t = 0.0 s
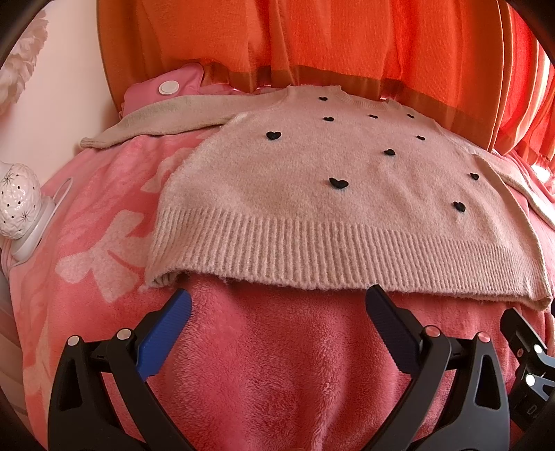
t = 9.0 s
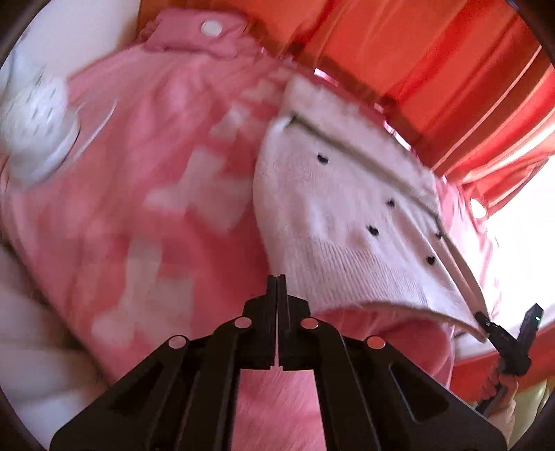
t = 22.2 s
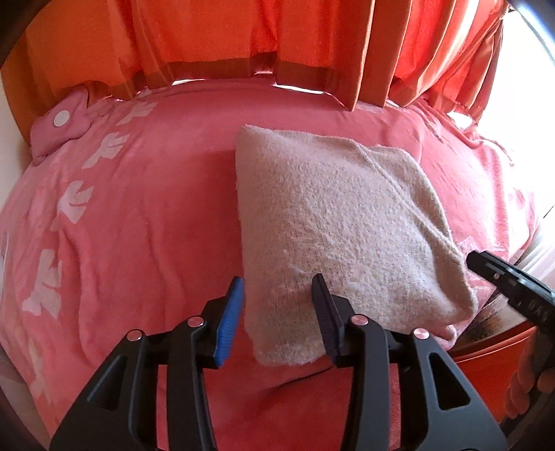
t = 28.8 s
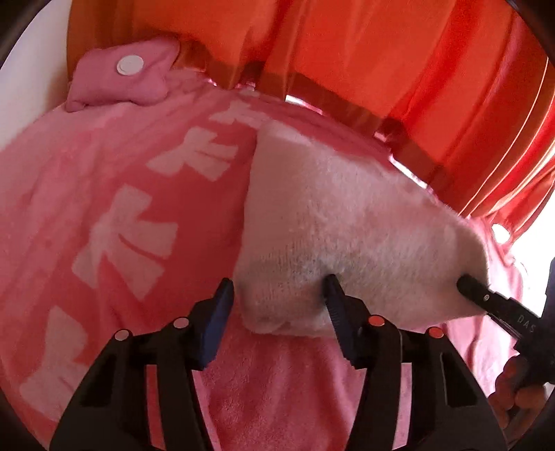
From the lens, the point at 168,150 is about 22 cm away.
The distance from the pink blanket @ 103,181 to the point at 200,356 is 21 cm.
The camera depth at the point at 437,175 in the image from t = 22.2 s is 34 cm.
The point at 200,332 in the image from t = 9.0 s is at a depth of 15 cm.
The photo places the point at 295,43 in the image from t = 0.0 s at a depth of 37 cm.
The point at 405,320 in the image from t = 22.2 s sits 11 cm from the camera.
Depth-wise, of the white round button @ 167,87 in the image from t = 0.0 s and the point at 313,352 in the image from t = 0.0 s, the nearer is the point at 313,352 in the image from t = 0.0 s.
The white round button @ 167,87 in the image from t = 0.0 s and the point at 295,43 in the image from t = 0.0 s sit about 33 cm from each other.
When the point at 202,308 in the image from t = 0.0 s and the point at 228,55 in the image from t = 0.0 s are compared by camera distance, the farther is the point at 228,55 in the image from t = 0.0 s.
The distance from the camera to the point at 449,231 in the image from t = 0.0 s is 17 cm.
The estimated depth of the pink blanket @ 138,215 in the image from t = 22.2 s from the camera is 22 cm.
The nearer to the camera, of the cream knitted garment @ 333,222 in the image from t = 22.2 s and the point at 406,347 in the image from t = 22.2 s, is the point at 406,347 in the image from t = 22.2 s.
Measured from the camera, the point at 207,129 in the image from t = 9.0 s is 26 cm away.
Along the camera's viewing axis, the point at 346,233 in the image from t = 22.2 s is 15 cm out.
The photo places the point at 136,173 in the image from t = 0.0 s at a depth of 26 cm.
